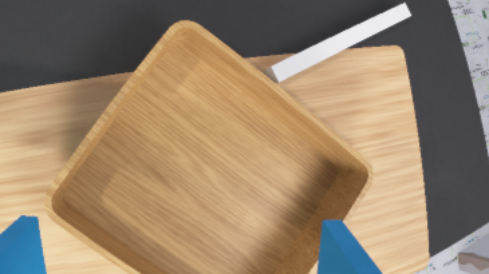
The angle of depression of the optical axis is 74°.
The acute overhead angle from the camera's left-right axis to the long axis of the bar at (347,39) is 28°.
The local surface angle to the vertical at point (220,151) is 90°.
